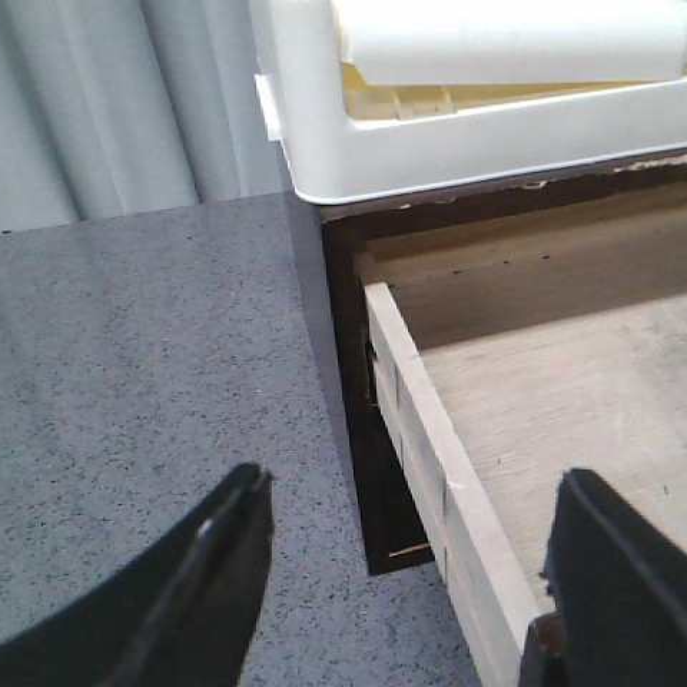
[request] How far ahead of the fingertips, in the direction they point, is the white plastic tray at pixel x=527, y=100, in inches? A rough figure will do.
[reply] 7 inches.
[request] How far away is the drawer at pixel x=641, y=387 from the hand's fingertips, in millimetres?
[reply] 213 millimetres.
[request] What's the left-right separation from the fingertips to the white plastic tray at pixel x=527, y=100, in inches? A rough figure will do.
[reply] 2 inches to the right.
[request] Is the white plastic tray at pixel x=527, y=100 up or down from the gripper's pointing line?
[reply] Up.
